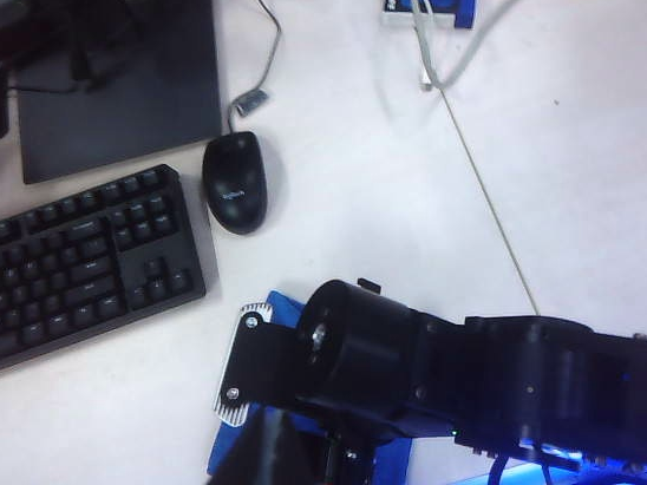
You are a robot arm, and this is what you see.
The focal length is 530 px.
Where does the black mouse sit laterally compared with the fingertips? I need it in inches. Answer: 3.2 inches to the left
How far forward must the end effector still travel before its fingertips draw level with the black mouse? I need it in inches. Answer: about 15.4 inches
